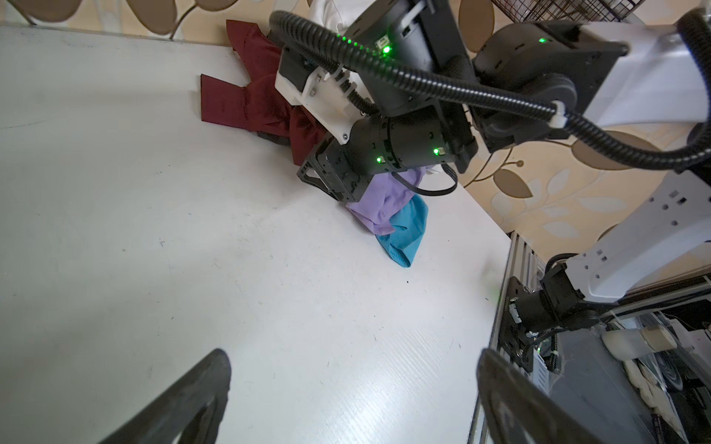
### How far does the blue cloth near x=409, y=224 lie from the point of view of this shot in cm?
45.9 centimetres.

